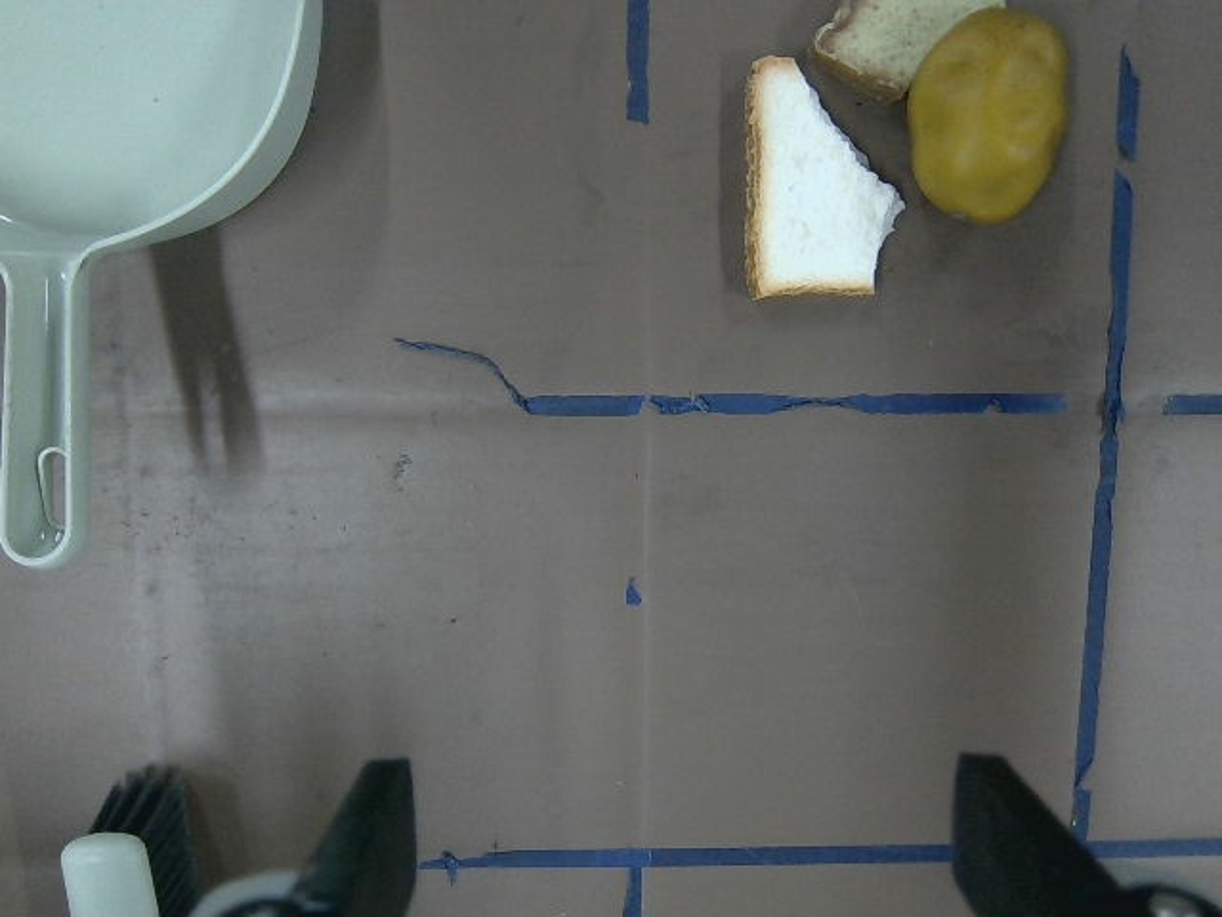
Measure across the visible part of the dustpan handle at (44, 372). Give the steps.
Real span ≈ 12.7 cm
Endpoints: (44, 256), (44, 566)
Span in pixels = 566 − 256 = 310 px
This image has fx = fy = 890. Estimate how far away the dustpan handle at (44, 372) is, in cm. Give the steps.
Depth = focal length × real span / span in pixels = 890 × 12.7 / 310 = 36.5 cm
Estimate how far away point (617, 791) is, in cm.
46.4
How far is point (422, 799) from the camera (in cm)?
46.2
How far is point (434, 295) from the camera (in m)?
0.429
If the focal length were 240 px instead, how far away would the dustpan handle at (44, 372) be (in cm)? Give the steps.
Depth = focal length × real span / span in pixels = 240 × 12.7 / 310 = 9.8 cm
